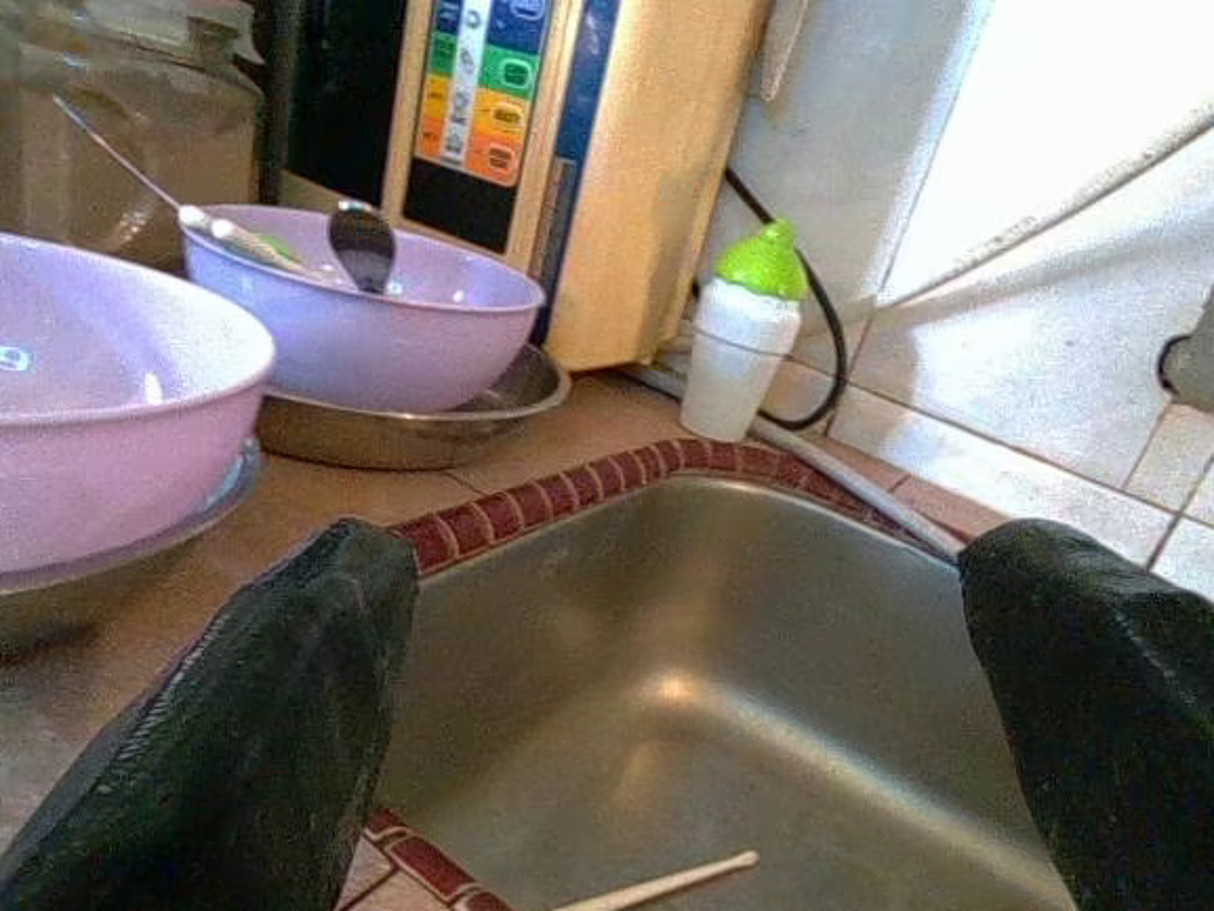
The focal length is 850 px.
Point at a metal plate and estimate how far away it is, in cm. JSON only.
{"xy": [322, 432], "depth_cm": 28.8}
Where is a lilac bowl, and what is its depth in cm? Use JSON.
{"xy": [421, 348], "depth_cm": 30.0}
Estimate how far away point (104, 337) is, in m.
0.234
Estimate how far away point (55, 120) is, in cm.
35.3
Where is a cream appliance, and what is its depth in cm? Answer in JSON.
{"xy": [562, 127], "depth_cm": 38.1}
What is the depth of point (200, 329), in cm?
23.3
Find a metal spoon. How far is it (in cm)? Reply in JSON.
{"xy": [360, 236], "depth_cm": 32.3}
